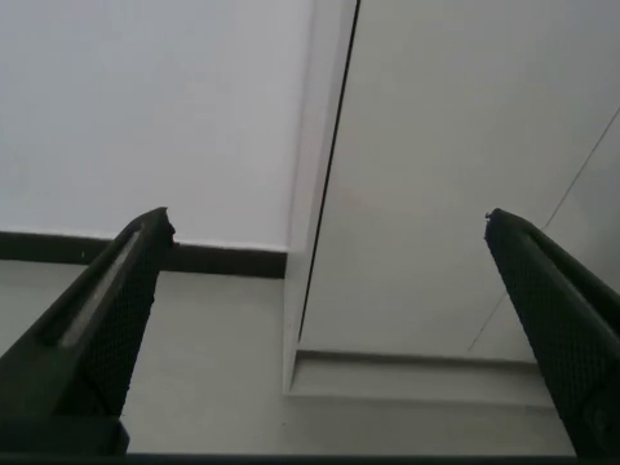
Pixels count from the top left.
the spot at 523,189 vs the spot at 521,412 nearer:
the spot at 523,189
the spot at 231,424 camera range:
51.3 cm
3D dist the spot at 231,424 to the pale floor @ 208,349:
10.9 cm
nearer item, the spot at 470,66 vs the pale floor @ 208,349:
the spot at 470,66
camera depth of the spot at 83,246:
62.0 cm
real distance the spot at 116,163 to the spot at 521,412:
65.1 cm
